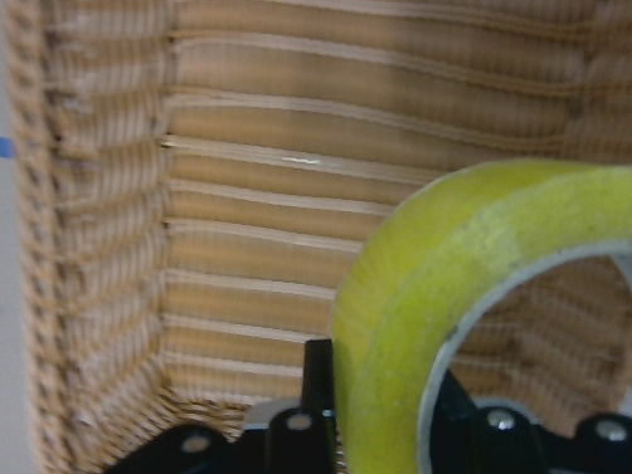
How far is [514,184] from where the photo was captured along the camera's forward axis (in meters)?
0.11

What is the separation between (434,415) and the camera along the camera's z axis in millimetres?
120

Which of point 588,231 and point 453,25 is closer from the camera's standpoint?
point 588,231

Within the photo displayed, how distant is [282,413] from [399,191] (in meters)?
0.17

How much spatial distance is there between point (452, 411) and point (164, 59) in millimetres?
198

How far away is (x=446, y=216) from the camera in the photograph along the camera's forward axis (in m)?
0.11

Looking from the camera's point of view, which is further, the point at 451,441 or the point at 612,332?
the point at 612,332

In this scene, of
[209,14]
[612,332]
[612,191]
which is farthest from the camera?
[209,14]

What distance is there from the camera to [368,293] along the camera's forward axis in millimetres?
123

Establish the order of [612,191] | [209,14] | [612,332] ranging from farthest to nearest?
[209,14] > [612,332] > [612,191]

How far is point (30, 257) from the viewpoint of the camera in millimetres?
234

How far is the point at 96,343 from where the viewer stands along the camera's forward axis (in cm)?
26.6

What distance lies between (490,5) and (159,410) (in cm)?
24.5

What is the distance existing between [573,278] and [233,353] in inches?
6.52

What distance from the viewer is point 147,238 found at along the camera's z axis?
276 mm

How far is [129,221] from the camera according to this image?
0.865 ft

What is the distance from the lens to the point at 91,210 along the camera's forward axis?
0.24 meters

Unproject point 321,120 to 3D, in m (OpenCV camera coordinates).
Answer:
(0.003, -0.051, 0.258)

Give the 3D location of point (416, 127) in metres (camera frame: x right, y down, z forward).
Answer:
(0.044, -0.048, 0.256)

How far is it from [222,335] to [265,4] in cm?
15.8

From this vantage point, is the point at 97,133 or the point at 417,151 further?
the point at 417,151

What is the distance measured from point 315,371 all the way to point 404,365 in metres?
0.03

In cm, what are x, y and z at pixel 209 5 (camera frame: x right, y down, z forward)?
(-4.5, -9.7, 24.7)
